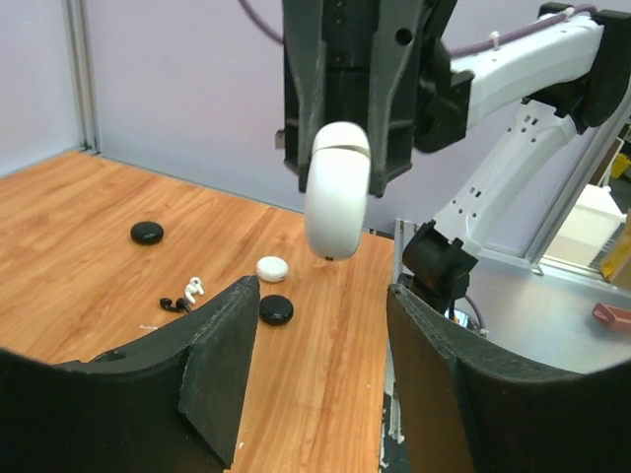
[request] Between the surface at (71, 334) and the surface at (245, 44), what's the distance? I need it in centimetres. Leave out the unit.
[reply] 58.4
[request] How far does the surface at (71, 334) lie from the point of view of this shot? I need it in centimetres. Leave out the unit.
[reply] 43.8
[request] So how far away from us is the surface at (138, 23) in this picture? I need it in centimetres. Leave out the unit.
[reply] 75.0
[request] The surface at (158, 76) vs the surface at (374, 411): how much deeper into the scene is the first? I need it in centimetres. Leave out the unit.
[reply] 35.9
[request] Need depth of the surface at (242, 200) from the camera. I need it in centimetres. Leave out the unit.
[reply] 78.3
